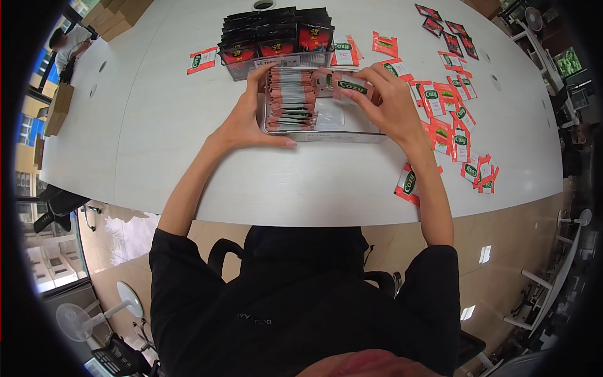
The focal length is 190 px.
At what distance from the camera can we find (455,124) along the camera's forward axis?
14.11 inches

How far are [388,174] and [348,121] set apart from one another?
4.92 inches

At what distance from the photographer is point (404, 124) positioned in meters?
0.246

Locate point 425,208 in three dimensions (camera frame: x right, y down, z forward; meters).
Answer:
(0.208, 0.061, 0.303)

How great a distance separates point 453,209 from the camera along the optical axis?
1.141 feet

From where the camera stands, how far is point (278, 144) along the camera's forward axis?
0.296 meters

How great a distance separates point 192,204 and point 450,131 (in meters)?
0.563

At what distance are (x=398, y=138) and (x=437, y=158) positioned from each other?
175 mm

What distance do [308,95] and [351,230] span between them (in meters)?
0.447

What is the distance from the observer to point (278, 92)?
269 mm

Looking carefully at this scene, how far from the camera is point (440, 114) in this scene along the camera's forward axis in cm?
35.7

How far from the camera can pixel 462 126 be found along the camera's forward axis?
0.355 meters

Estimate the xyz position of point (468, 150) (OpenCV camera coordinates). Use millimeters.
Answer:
(382, -58, 350)

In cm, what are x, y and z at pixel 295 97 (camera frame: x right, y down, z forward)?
(-2.3, -11.5, 27.3)

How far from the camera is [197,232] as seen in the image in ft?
3.259

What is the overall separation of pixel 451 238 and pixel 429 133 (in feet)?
0.725

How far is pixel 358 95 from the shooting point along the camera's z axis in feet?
0.893

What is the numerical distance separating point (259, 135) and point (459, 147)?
43.1 centimetres

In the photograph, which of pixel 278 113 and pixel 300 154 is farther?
pixel 300 154

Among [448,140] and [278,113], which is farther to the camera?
[448,140]
